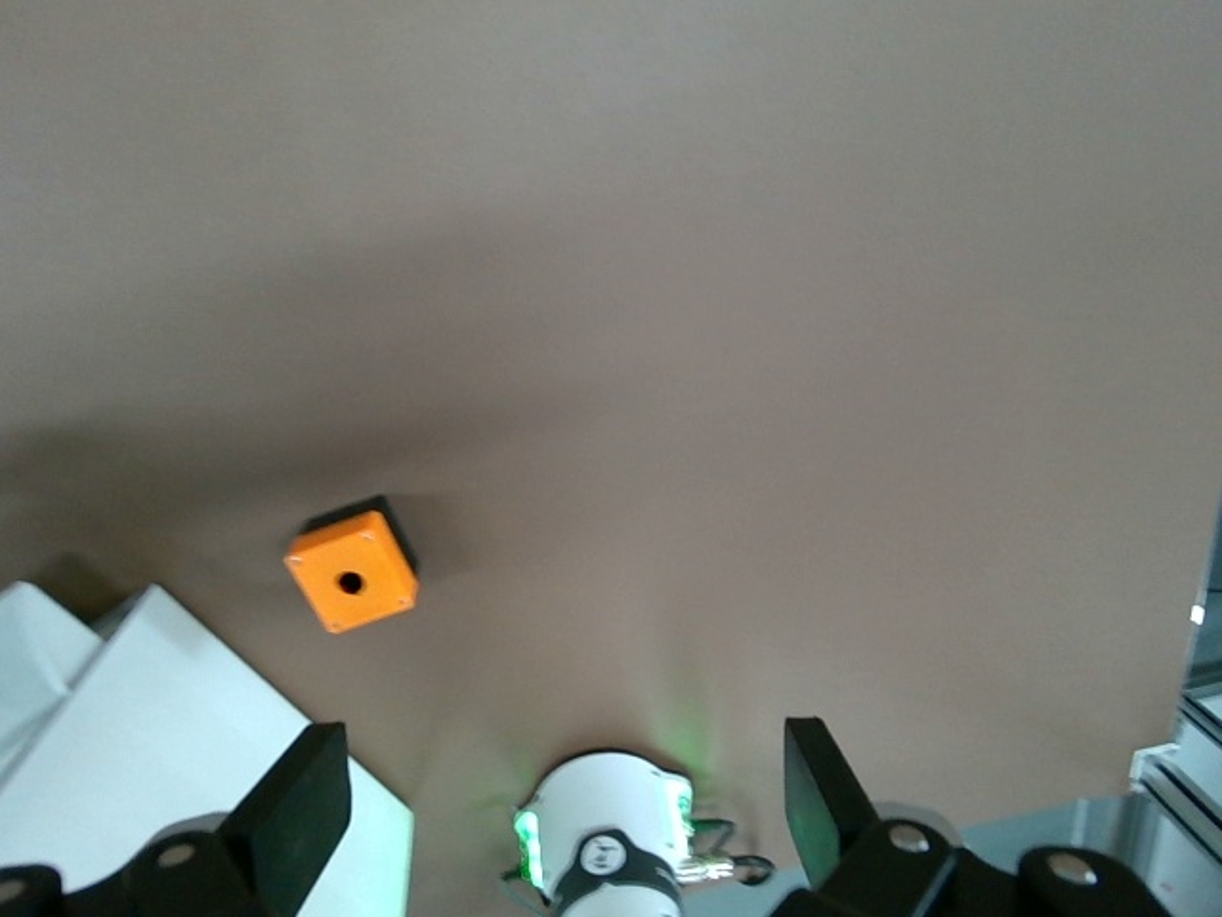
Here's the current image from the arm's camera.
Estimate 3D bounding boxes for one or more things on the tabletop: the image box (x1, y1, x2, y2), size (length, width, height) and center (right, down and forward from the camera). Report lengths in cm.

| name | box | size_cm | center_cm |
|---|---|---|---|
| orange cube | [284, 497, 418, 632] | [8.4, 8.3, 6.4] | [-20.6, 7.9, 60.8] |

